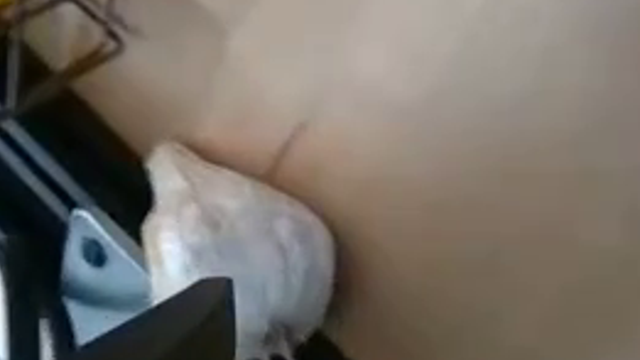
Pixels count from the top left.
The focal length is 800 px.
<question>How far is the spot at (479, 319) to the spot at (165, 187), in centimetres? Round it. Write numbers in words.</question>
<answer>eight centimetres</answer>
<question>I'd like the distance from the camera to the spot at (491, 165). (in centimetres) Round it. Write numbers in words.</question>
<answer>fifteen centimetres</answer>
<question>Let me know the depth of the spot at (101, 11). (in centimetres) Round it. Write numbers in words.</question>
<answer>twenty-one centimetres</answer>
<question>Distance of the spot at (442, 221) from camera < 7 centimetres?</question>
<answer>no</answer>
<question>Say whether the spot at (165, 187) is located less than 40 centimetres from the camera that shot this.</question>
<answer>yes</answer>
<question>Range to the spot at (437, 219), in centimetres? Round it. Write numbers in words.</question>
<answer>seventeen centimetres</answer>
